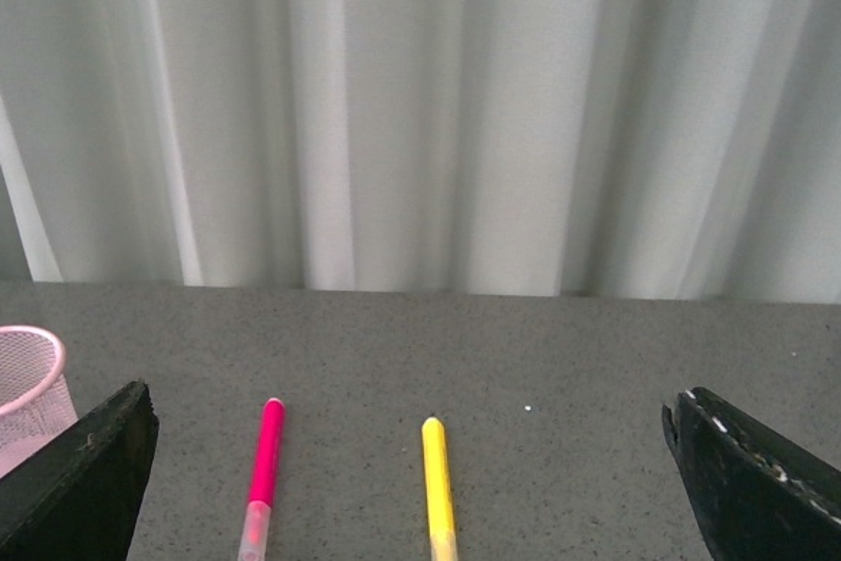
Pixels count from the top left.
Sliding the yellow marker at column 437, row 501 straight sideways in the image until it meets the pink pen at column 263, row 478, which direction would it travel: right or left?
left
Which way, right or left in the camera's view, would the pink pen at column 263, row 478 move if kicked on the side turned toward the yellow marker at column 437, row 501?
left
